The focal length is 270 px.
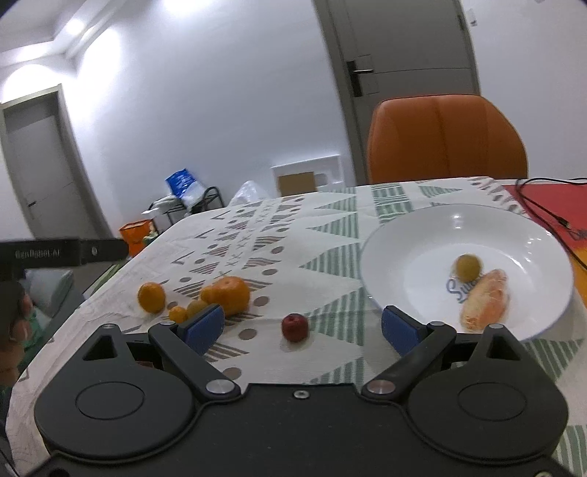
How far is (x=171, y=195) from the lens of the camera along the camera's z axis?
1.947 metres

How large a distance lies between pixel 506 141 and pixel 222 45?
175.4 centimetres

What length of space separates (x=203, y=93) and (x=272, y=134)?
0.615m

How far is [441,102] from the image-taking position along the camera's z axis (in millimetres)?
655

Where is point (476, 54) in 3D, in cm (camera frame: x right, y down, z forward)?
(102.8, -111.2, 108.1)

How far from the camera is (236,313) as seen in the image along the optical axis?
277 millimetres

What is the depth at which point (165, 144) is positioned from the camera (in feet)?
6.286

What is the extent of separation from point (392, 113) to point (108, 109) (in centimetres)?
250.1

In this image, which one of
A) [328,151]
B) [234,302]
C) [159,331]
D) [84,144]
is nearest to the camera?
[159,331]

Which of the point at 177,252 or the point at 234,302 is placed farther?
the point at 177,252

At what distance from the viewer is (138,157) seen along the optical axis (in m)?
2.025

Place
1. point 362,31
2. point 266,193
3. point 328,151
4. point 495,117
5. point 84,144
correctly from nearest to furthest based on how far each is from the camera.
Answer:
point 495,117 < point 362,31 < point 328,151 < point 266,193 < point 84,144

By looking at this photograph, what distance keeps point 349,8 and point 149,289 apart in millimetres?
1754

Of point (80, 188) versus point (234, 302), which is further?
point (80, 188)

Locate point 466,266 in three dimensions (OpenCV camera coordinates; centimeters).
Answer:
(15.1, 2.2, 21.9)

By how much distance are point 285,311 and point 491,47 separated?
5.190 feet

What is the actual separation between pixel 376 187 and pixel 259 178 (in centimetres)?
150.1

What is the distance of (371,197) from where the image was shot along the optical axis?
1.500 feet

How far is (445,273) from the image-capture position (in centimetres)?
24.6

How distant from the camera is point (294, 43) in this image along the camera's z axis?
1.366 metres

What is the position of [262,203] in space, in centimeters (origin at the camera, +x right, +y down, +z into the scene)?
(-8.4, -8.2, 57.1)

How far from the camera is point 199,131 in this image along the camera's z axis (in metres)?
1.806

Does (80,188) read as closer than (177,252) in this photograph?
No
